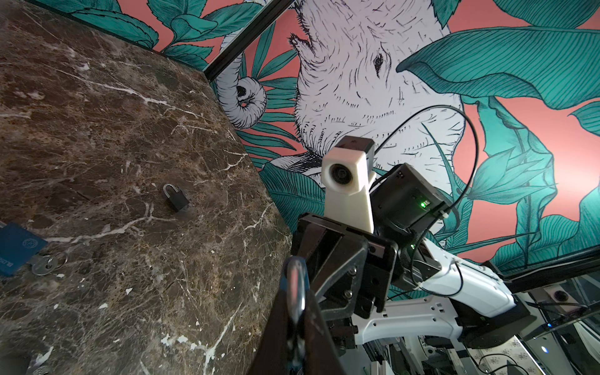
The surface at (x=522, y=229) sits 582 millimeters from the camera.
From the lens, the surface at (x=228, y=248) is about 451 millimeters away.
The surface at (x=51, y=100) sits 299 millimeters from the camera.
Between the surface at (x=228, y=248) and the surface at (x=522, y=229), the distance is 785 millimeters.
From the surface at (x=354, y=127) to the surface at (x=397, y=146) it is 138 millimeters.
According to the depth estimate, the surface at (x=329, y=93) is 669 millimeters from the camera.
